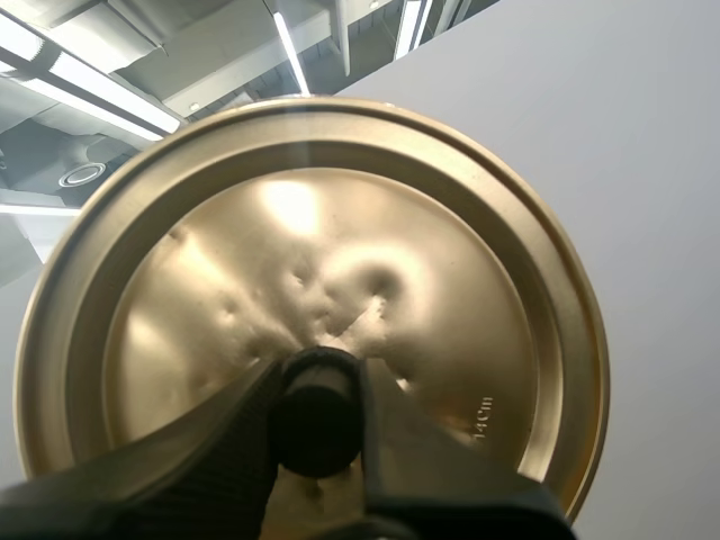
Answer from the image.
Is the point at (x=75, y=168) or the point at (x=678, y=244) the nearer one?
the point at (x=678, y=244)
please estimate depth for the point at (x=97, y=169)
250.9 centimetres
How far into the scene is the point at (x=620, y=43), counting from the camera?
30.6 centimetres
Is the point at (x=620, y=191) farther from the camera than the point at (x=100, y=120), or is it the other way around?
the point at (x=100, y=120)
